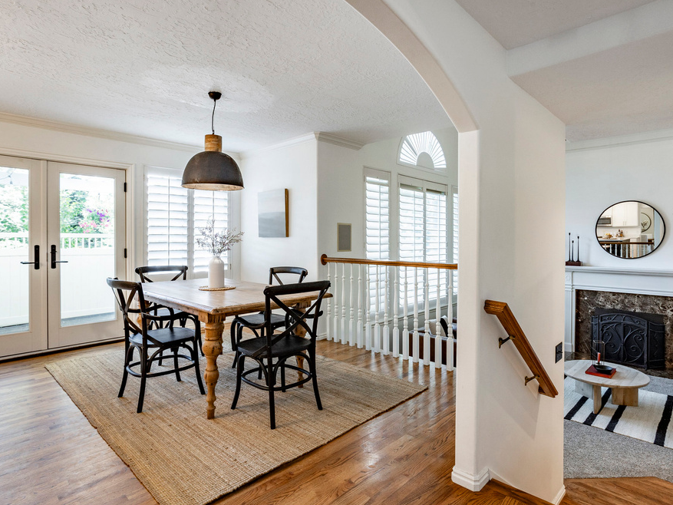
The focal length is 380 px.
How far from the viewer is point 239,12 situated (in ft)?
6.83

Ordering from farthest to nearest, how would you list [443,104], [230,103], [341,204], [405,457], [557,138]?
[341,204] → [230,103] → [557,138] → [405,457] → [443,104]

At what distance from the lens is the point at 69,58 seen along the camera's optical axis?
2691mm

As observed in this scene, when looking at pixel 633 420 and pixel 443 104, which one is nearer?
pixel 443 104

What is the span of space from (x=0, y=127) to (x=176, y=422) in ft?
11.6

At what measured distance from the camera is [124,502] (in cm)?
182

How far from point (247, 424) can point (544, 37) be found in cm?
285

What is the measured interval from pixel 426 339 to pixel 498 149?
6.99 feet

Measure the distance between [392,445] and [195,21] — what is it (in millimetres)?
2676

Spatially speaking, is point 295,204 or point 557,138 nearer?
point 557,138

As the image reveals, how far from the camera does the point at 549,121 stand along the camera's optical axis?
2.62 meters

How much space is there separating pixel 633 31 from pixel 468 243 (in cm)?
123

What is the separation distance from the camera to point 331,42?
236 centimetres

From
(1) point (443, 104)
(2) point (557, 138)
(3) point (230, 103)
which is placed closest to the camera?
(1) point (443, 104)

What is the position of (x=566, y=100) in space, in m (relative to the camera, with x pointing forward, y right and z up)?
(2.45, 1.52, 1.00)

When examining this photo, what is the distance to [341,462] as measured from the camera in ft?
6.88

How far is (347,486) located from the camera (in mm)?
1894

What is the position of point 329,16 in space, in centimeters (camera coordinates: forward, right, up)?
(209, -3, 128)

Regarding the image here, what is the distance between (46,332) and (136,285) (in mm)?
2517

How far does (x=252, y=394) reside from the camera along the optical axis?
9.87ft

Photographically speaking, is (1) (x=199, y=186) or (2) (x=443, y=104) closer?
(2) (x=443, y=104)

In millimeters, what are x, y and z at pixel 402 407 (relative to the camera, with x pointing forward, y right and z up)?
(2757, 482, -1124)

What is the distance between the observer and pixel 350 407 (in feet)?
8.97
